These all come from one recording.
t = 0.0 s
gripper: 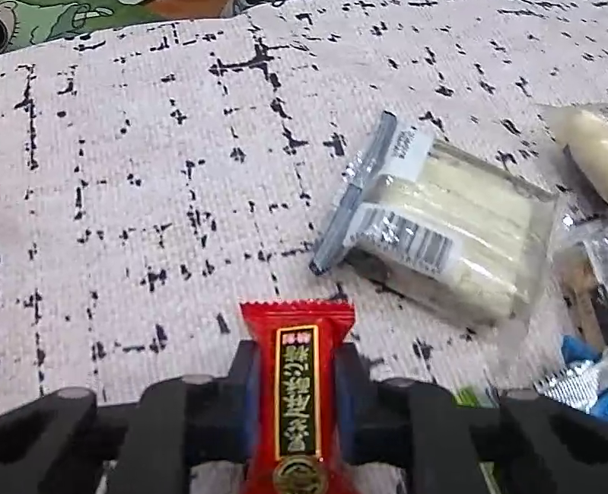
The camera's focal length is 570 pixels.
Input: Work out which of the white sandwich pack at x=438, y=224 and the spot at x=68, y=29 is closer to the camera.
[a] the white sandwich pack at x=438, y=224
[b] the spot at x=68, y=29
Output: a
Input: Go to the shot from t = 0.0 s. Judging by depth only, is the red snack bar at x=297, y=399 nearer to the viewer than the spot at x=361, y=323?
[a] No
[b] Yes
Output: b
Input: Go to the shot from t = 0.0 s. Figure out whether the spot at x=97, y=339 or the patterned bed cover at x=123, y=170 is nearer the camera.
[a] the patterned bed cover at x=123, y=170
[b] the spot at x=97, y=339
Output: b
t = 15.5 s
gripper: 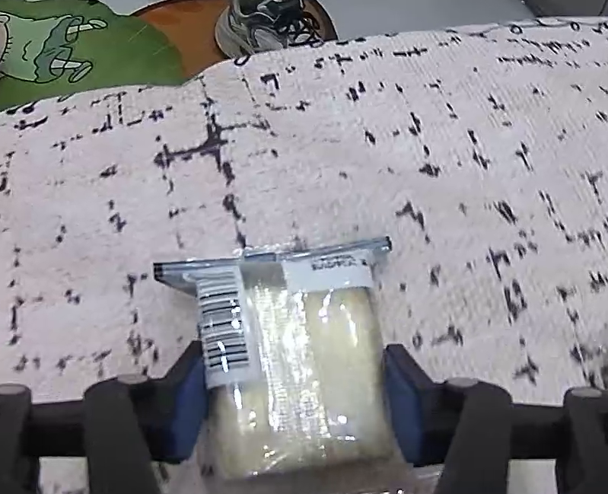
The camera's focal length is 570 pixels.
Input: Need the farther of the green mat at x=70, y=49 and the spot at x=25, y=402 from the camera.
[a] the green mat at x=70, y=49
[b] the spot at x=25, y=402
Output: a
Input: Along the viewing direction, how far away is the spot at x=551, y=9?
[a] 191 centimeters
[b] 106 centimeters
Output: b
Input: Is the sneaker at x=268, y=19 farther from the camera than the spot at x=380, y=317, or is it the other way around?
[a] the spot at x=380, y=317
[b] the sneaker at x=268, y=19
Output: b
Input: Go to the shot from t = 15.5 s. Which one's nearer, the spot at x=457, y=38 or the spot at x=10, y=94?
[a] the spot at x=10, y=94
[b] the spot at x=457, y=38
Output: b
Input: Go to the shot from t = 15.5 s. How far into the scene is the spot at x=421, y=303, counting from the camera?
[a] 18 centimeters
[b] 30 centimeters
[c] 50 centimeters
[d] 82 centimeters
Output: a
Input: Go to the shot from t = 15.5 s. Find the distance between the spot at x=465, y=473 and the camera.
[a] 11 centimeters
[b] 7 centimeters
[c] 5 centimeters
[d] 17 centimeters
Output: b
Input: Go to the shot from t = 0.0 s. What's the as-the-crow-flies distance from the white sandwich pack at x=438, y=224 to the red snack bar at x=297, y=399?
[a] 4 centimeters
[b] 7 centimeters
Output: b
